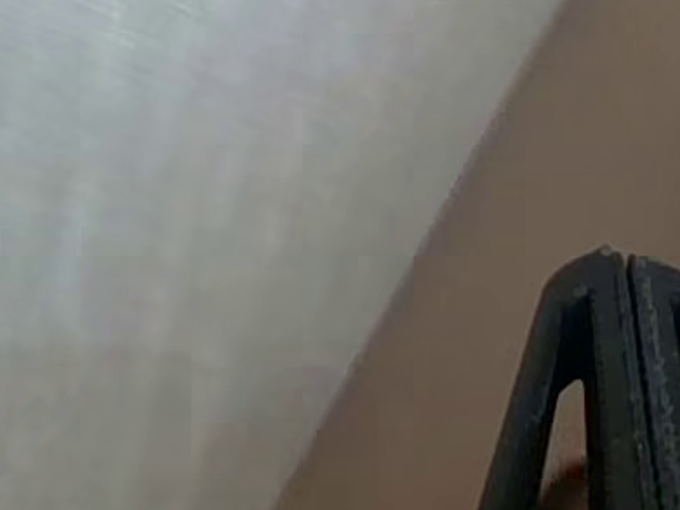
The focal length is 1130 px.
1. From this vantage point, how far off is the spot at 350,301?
279 mm.
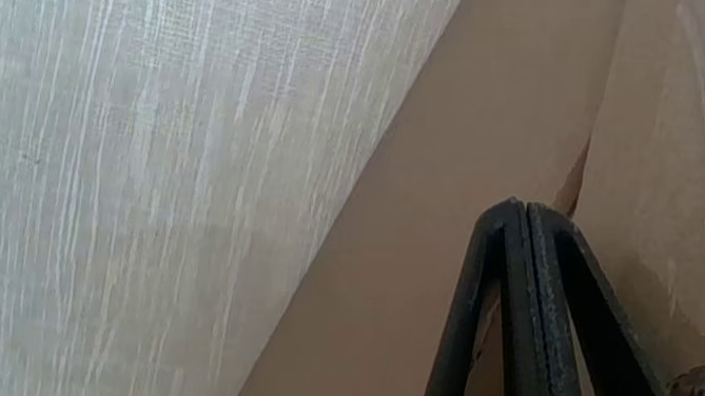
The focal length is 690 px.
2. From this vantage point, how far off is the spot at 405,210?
216 mm.
